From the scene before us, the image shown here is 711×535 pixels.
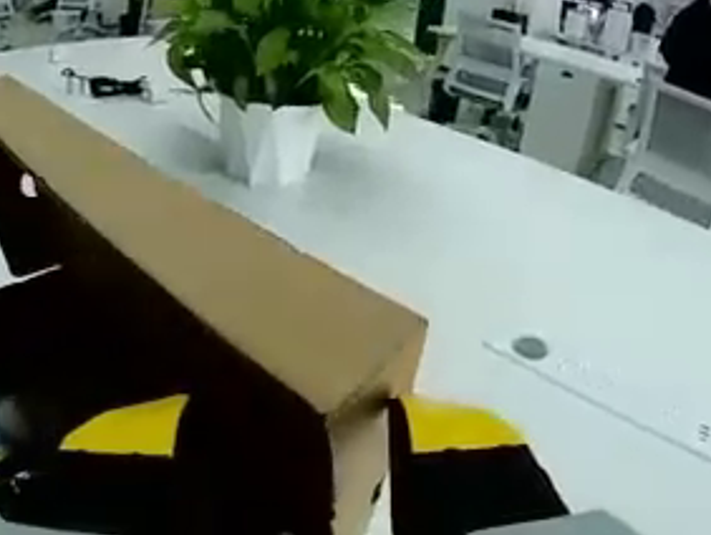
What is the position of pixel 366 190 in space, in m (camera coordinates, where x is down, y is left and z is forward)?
(-0.115, -0.017, 0.797)

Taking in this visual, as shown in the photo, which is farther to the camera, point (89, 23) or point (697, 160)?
point (89, 23)

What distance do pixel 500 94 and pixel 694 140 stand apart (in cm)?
165.7

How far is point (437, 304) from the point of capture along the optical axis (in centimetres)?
57.2

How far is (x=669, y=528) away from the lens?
33.5 cm

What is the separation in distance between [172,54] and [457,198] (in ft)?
1.614

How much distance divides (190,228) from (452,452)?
0.100 m

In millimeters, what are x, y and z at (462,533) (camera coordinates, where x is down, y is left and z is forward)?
(41, -17, 74)

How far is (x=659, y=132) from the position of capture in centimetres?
173.6

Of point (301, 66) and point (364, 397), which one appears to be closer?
point (364, 397)

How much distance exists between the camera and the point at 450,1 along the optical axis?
5287mm

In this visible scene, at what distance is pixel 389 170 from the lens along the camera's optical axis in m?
0.881

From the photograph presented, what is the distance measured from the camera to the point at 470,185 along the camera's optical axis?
2.871 ft

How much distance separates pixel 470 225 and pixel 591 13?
536.4 centimetres

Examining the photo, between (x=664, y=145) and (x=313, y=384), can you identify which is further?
(x=664, y=145)

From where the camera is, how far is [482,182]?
892mm

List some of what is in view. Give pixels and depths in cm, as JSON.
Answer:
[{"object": "white table", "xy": [666, 329], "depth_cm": 57.5}]

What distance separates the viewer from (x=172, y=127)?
908mm
